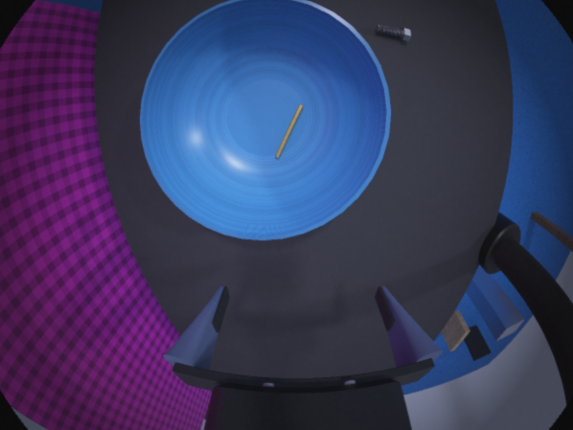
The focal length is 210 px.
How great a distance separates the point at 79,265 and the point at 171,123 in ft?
1.605

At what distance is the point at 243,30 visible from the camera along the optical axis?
0.114m

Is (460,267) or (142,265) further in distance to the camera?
(142,265)

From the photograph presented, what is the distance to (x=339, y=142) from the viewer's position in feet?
0.519

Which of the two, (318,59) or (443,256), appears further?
(443,256)

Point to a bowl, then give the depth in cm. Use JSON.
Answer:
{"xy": [248, 108], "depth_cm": 16.9}

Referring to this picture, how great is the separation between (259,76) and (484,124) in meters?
0.248

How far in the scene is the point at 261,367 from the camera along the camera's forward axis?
37.8 centimetres

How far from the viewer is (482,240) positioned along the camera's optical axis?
7.97 inches

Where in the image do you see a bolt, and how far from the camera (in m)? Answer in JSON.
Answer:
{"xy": [401, 33], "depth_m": 0.117}

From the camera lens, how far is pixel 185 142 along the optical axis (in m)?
0.163

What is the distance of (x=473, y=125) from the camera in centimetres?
14.8

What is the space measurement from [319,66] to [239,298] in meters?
0.291

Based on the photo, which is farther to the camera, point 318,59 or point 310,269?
point 310,269

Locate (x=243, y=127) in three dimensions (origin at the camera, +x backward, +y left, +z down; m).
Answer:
(-0.177, 0.039, -0.080)

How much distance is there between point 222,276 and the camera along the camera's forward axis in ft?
0.854

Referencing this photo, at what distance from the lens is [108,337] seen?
1.177 ft

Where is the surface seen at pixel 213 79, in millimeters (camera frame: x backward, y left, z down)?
(-148, 64, -120)

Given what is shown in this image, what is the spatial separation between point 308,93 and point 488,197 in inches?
10.00
